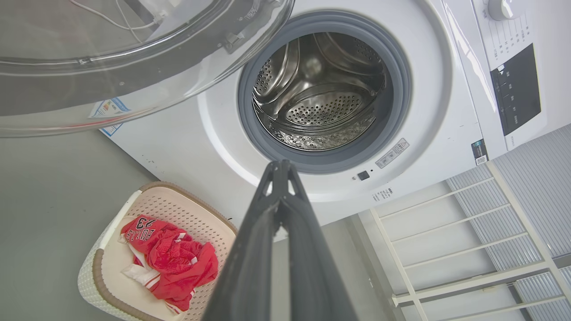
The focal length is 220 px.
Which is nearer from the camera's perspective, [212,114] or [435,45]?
[435,45]

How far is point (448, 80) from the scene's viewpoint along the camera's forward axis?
0.385m

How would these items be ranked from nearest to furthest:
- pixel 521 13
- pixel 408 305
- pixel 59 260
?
pixel 521 13
pixel 59 260
pixel 408 305

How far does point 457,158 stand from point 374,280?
1.662m

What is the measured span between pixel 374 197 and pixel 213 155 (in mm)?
407

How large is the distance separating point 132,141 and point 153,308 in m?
0.372

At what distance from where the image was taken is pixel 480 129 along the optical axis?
42.6 cm

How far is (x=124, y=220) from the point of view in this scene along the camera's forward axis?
0.483m

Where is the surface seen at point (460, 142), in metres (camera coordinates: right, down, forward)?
(0.368, -0.024, 0.443)

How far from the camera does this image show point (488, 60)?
1.188 feet

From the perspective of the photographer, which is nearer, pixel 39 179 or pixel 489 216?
pixel 39 179

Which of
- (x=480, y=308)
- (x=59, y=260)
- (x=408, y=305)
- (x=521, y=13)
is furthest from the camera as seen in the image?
(x=408, y=305)

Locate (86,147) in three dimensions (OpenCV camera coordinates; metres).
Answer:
(-0.459, -0.015, 0.501)

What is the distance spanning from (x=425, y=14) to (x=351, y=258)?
158.3cm

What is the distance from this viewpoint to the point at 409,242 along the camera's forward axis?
1.715 metres

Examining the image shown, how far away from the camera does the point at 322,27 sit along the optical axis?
1.226 feet

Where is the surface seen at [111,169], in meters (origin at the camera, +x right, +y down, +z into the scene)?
(-0.415, 0.038, 0.523)

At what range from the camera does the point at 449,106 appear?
16.01 inches

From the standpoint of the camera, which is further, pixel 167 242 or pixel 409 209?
pixel 409 209

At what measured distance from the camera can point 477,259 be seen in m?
1.406

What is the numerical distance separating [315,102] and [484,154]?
1.727 feet

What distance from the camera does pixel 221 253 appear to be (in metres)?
0.570

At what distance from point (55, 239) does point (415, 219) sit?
203.5cm
